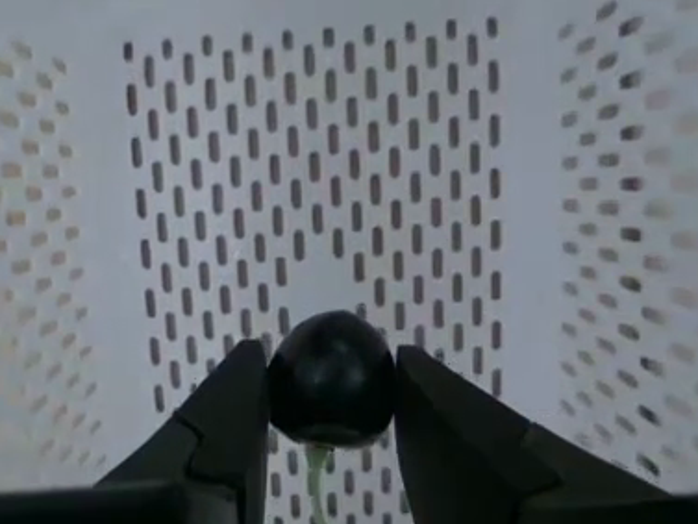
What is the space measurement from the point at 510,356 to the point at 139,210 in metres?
0.11

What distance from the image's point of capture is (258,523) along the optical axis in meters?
0.07

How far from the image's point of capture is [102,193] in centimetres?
15.6

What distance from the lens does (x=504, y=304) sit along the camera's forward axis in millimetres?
167

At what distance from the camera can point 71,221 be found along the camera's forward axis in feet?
0.52

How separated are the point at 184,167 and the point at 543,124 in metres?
0.09

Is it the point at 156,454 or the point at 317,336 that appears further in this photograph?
the point at 317,336

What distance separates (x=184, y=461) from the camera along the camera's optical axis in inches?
2.50

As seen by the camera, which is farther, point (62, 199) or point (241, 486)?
point (62, 199)

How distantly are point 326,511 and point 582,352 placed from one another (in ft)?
0.28

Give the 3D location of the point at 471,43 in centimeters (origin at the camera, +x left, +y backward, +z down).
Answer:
(-3.1, -15.9, -5.6)

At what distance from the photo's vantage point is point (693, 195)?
165 millimetres

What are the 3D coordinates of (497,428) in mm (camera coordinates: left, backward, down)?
(-18, -75, 21)

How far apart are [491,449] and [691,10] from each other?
0.460 feet

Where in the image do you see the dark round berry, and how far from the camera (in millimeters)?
(330, 376), 100 millimeters

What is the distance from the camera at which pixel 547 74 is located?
158mm

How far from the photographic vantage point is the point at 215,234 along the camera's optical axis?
0.525ft

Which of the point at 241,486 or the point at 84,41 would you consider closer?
the point at 241,486
